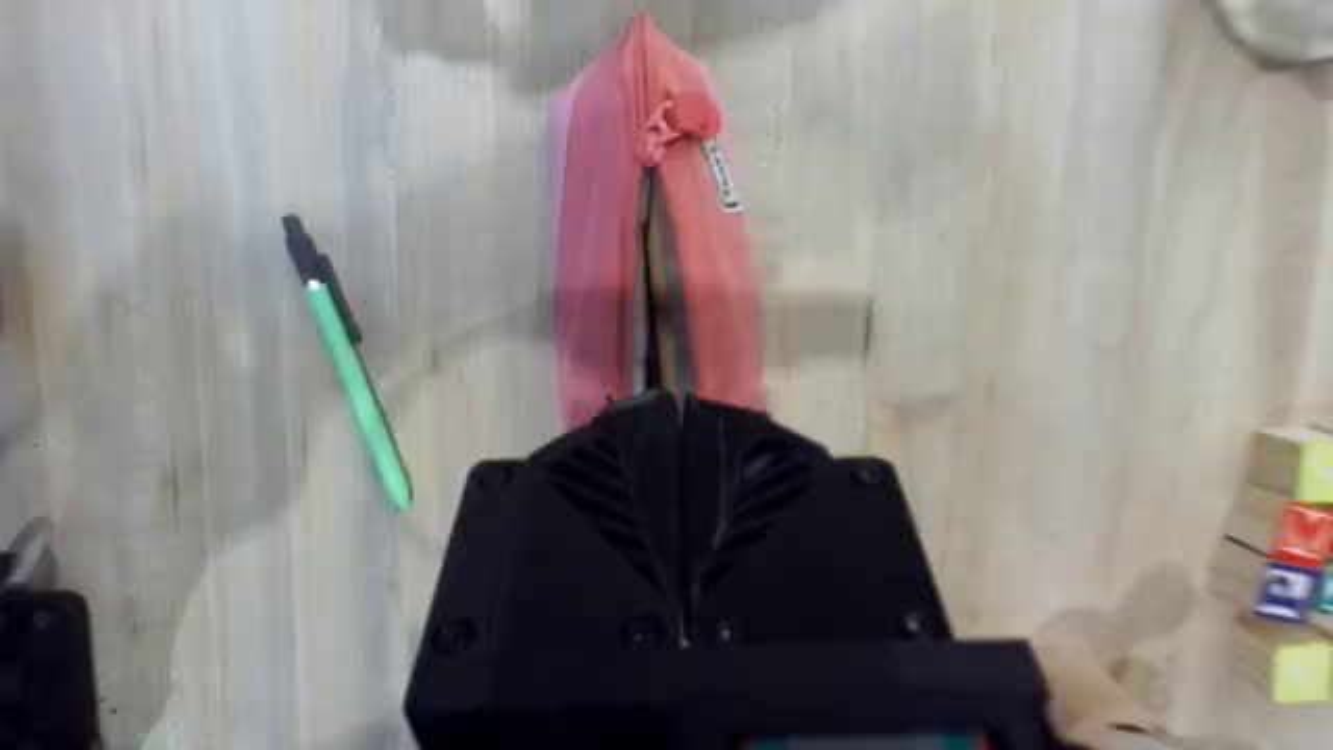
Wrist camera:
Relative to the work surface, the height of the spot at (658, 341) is 8 centimeters.
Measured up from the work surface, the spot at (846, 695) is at 30 centimeters.
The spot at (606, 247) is 8 centimeters above the work surface.
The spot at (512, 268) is 0 centimeters above the work surface.
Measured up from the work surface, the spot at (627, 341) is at 8 centimeters.
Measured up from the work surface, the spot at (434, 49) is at 0 centimeters.
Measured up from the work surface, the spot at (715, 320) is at 7 centimeters.
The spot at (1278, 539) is 3 centimeters above the work surface.
